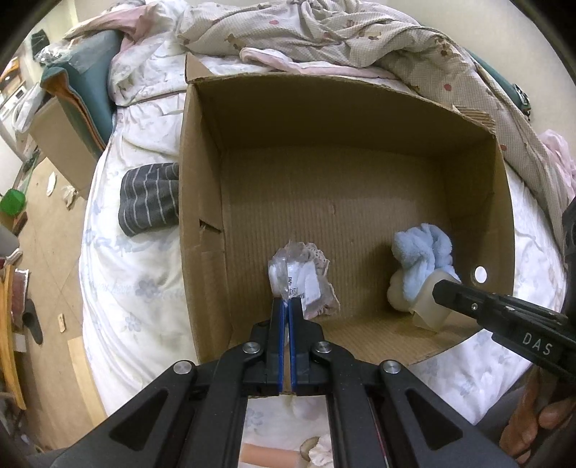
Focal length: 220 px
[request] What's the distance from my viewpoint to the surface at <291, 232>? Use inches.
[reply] 8.1
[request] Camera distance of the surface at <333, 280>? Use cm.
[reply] 20.7
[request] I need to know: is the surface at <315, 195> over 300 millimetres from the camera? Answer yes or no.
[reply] no
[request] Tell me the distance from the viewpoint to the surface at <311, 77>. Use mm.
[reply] 105
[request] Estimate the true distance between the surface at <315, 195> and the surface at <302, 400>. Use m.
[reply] 0.197
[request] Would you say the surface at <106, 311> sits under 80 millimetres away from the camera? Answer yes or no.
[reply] no
